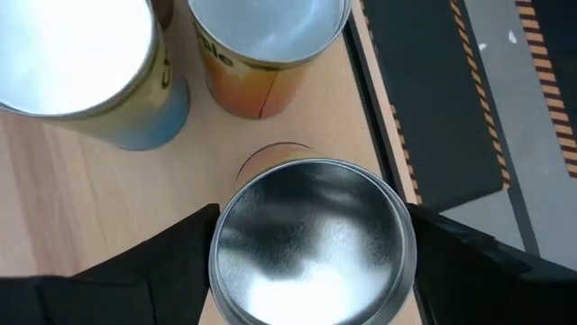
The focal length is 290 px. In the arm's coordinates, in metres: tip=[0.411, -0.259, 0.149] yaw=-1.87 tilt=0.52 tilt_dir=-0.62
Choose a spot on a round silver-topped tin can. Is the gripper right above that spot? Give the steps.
Round silver-topped tin can: pixel (310, 239)
Going straight down, the gripper lands at: (316, 212)
Gap right in the image ≈ -0.007 m
Gap up in the image ≈ -0.008 m
Image right, in the arm's axes = (cos(yaw), sin(yaw)) = (cos(-1.87), sin(-1.87)) = (-0.295, -0.956)
Image up, in the arm's axes = (-sin(yaw), cos(yaw)) = (0.956, -0.295)
Move = gap right · image right + gap up · image up = -0.007 · (-0.295, -0.956) + (-0.008) · (0.956, -0.295) = (-0.006, 0.009) m
New position = tip + move = (0.411, -0.259) + (-0.006, 0.009) = (0.405, -0.250) m
Distance to move = √((-0.006)² + 0.009²) = 0.011 m
Lined up (within 0.02 m)? 0.011 < 0.02, so yes
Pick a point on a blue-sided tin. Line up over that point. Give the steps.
Blue-sided tin: pixel (73, 54)
Going straight down, the gripper lands at: (316, 212)
Gap right in the image ≈ -0.088 m
Gap up in the image ≈ 0.054 m
Image right, in the arm's axes = (cos(yaw), sin(yaw)) = (cos(-1.87), sin(-1.87)) = (-0.295, -0.956)
Image up, in the arm's axes = (-sin(yaw), cos(yaw)) = (0.956, -0.295)
Move = gap right · image right + gap up · image up = -0.088 · (-0.295, -0.956) + 0.054 · (0.956, -0.295) = (0.078, 0.068) m
New position = tip + move = (0.411, -0.259) + (0.078, 0.068) = (0.489, -0.191) m
Distance to move = √(0.078² + 0.068²) = 0.103 m
Lined up before the move (within 0.02 m)? 0.103 ≥ 0.02, so no
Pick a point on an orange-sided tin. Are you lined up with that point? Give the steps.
Orange-sided tin: pixel (261, 41)
Going straight down, the gripper lands at: (316, 212)
Gap right in the image ≈ -0.022 m
Gap up in the image ≈ 0.063 m
Image right, in the arm's axes = (cos(yaw), sin(yaw)) = (cos(-1.87), sin(-1.87)) = (-0.295, -0.956)
Image up, in the arm's axes = (-sin(yaw), cos(yaw)) = (0.956, -0.295)
Move = gap right · image right + gap up · image up = -0.022 · (-0.295, -0.956) + 0.063 · (0.956, -0.295) = (0.067, 0.002) m
New position = tip + move = (0.411, -0.259) + (0.067, 0.002) = (0.478, -0.257) m
Distance to move = √(0.067² + 0.002²) = 0.067 m
Lined up (within 0.02 m)? 0.067 ≥ 0.02, so no
